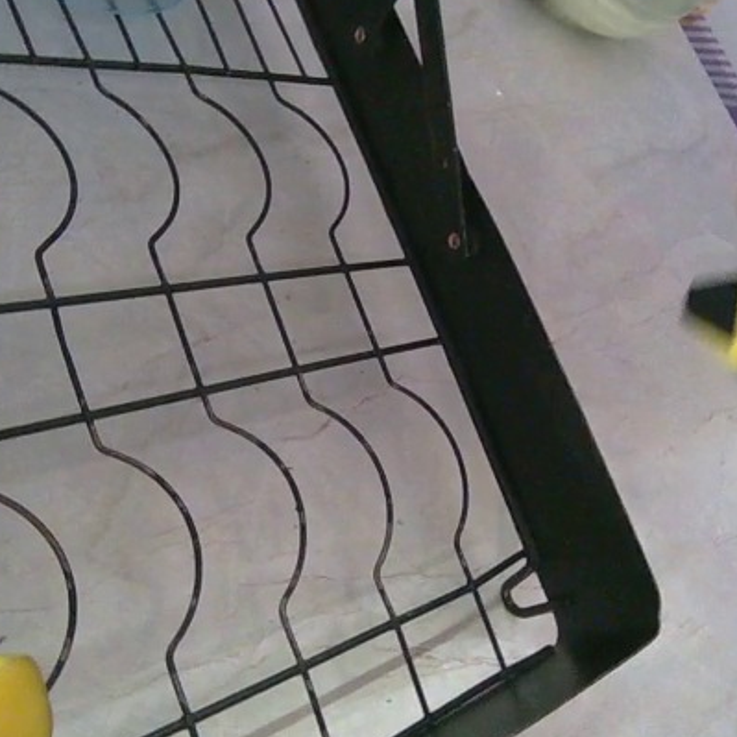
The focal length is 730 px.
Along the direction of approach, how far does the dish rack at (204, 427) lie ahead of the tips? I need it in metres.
0.157
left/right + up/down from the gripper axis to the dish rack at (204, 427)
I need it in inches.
left by 2.8, down by 1.6
